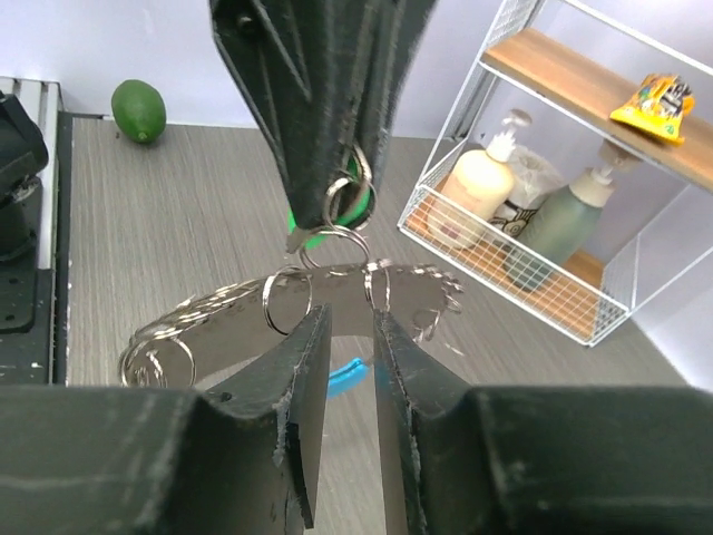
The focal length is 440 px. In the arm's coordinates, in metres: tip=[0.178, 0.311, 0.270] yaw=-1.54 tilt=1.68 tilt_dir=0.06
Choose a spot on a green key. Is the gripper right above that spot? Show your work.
Green key: at (347, 216)
Spot straight below the gripper: (253, 530)
Offset right in the picture ≈ -0.011 m (measured parallel to the ground, though from here the point appears right of the landing spot)
Offset up in the picture ≈ 0.013 m
Picture right, in the arm's axes = (cos(yaw), sin(yaw)) = (cos(-1.54), sin(-1.54)) = (0.031, -1.000)
Picture up, in the arm's axes = (-sin(yaw), cos(yaw)) = (1.000, 0.031)
Move = offset right * picture right + offset up * picture up = -0.011 * (0.031, -1.000) + 0.013 * (1.000, 0.031) = (0.013, 0.011) m
New position = tip + move = (0.178, 0.311) + (0.013, 0.011) = (0.191, 0.322) m
Length of the move = sqrt(0.013^2 + 0.011^2) = 0.017 m
Lined up (within 0.02 m)? 0.017 < 0.02, so yes
